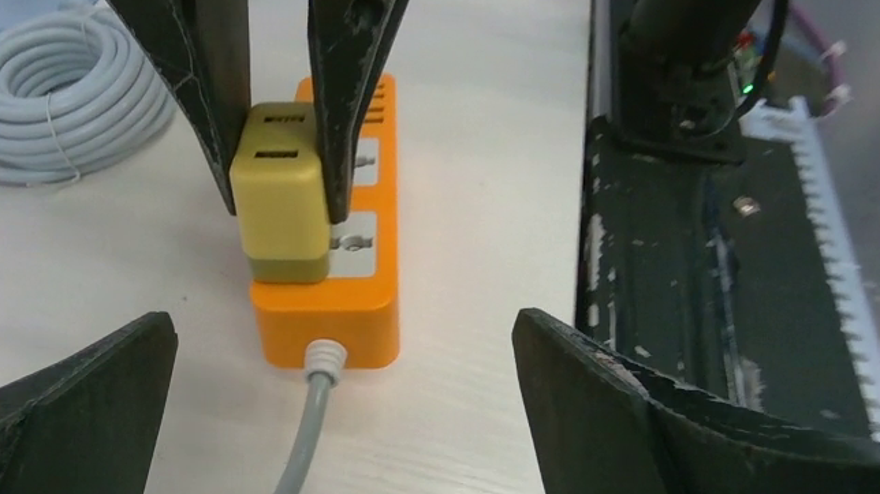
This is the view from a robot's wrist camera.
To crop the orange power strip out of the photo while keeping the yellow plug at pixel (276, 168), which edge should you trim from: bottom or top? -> bottom
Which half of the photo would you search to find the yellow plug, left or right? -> left
